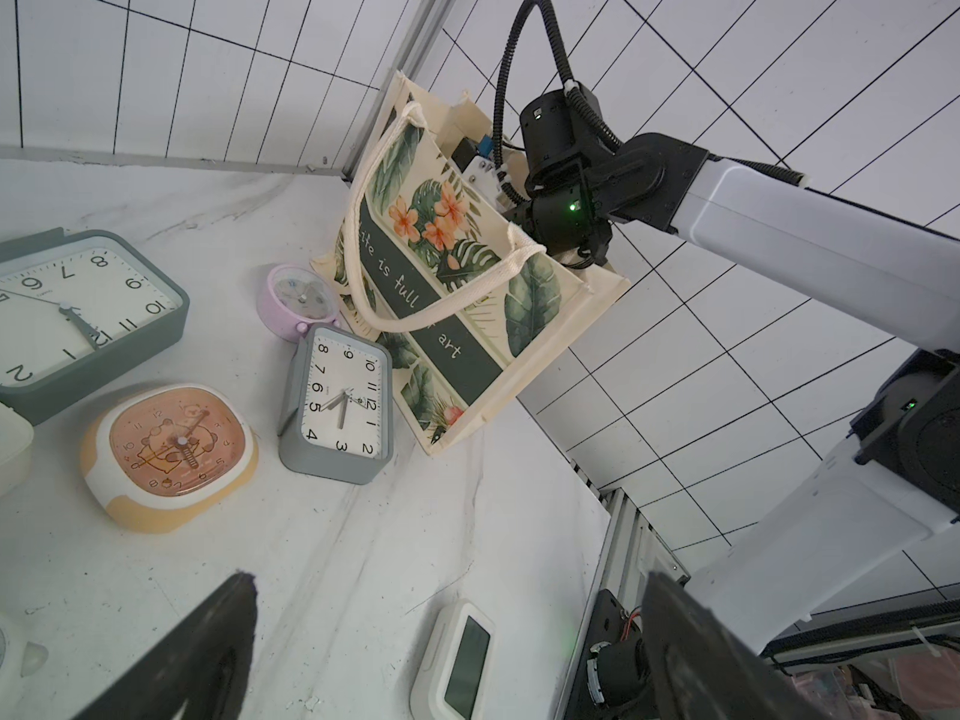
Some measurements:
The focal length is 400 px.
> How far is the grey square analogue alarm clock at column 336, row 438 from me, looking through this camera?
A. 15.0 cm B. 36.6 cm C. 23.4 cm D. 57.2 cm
B
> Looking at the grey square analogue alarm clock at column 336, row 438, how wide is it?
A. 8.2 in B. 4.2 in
B
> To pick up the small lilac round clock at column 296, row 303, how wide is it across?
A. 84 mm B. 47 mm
A
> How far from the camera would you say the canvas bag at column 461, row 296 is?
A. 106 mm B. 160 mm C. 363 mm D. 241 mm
C
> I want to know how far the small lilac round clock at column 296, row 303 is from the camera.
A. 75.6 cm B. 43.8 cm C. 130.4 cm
B
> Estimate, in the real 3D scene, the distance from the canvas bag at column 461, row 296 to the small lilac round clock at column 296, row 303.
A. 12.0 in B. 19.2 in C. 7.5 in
C
